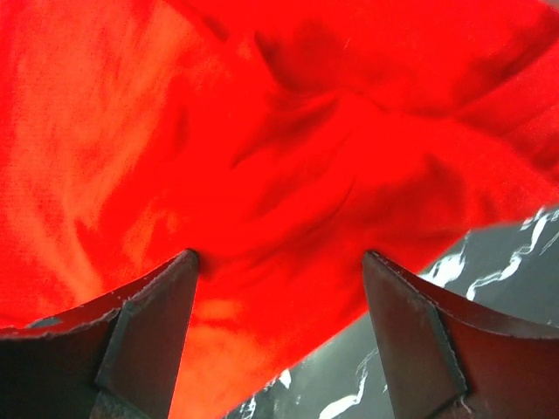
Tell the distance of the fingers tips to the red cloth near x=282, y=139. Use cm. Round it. That's about 5cm.
